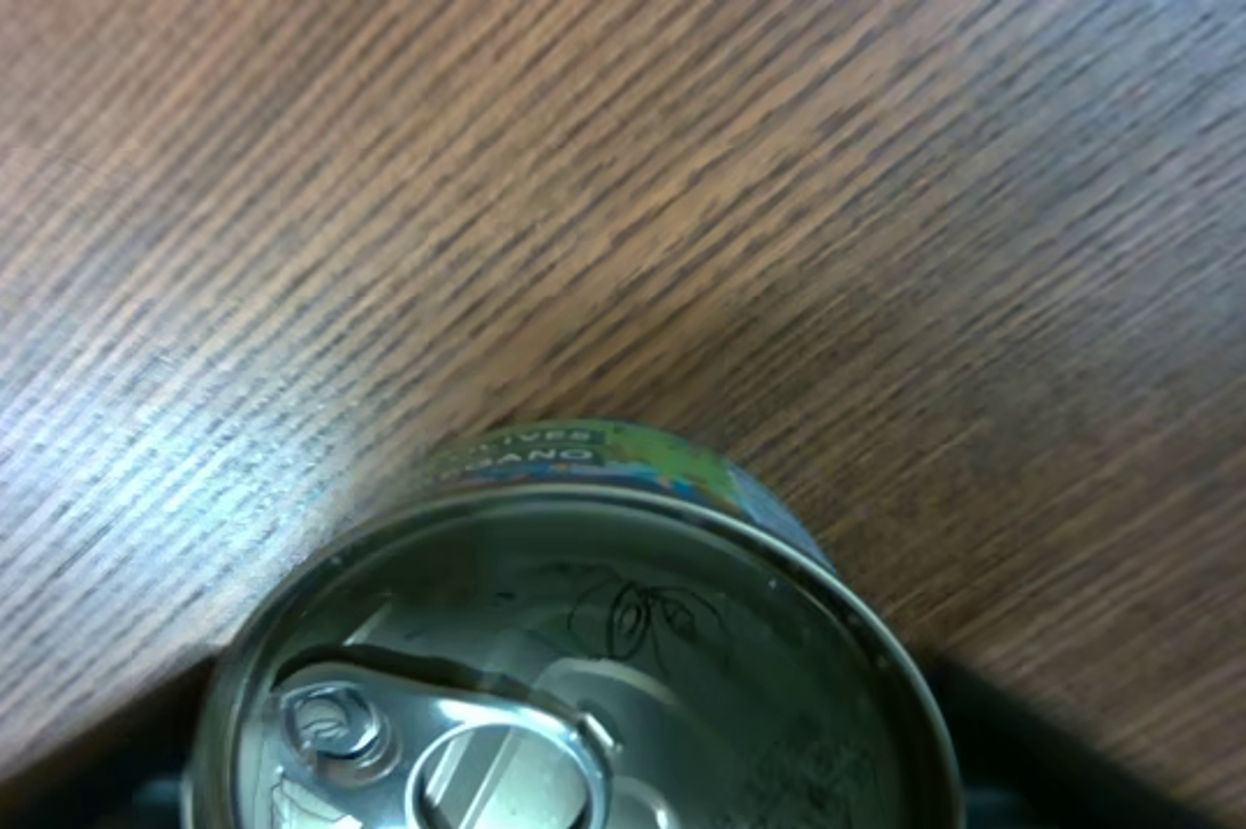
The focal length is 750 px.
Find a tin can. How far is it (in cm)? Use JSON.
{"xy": [580, 651], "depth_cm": 7.3}
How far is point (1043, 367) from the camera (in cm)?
9.4
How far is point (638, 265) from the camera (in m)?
0.094
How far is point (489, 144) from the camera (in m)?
0.092
